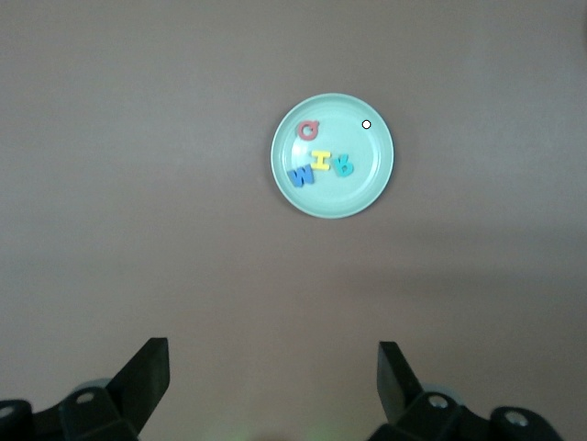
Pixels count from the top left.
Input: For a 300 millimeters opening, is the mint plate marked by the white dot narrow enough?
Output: Yep
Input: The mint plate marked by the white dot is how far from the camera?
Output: About 579 millimeters
